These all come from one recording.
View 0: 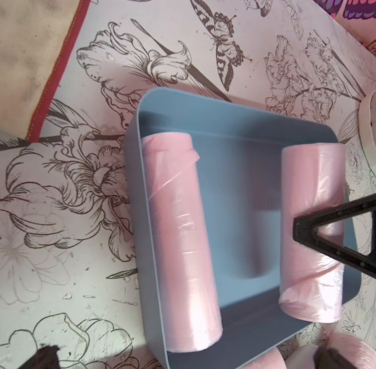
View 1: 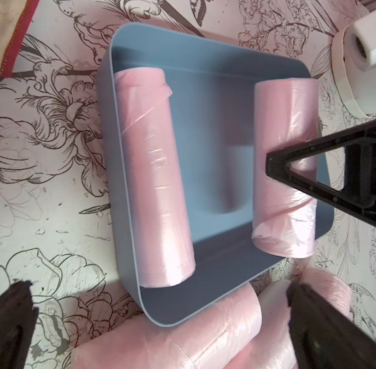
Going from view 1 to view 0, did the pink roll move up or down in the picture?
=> Down
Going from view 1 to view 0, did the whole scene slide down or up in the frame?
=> Down
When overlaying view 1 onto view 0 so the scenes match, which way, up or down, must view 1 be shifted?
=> Down
